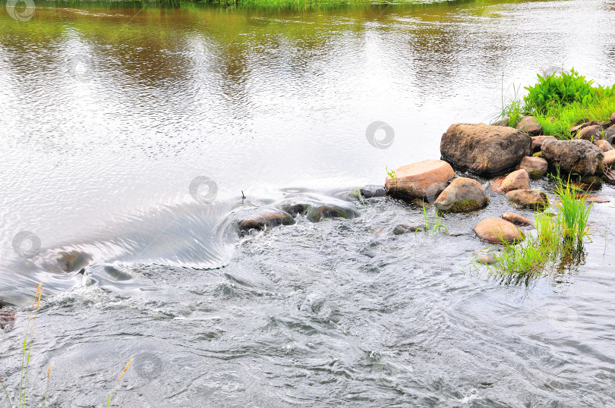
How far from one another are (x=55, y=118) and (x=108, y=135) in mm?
1097

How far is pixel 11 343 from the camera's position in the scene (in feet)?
11.3

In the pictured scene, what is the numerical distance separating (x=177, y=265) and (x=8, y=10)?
686 inches

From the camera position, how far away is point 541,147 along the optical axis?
21.6 ft

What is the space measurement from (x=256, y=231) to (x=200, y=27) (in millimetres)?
11806

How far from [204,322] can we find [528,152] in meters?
4.77

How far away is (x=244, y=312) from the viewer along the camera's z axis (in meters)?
3.80

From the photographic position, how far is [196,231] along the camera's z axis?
17.3ft

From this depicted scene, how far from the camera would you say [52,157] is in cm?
665

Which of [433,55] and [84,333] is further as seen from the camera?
[433,55]

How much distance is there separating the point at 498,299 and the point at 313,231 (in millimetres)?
1903

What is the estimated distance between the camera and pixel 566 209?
14.9 feet

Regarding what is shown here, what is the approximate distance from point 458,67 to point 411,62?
3.58 feet

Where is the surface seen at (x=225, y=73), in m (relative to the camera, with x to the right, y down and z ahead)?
(-1.64, -2.61, 10.49)

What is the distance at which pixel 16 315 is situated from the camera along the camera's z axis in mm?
3785

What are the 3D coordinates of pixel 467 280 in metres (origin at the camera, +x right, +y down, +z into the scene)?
(1.29, 0.61, 4.21)

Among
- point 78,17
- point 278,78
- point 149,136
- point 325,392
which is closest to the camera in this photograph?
point 325,392

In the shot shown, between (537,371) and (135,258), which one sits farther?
(135,258)

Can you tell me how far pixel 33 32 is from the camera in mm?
13742

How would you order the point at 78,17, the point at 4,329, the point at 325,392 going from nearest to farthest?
the point at 325,392 → the point at 4,329 → the point at 78,17

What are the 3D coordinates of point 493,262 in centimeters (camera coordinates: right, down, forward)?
(158, 49, 442)

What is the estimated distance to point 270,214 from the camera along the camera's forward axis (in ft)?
17.6

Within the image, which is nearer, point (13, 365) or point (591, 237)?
point (13, 365)
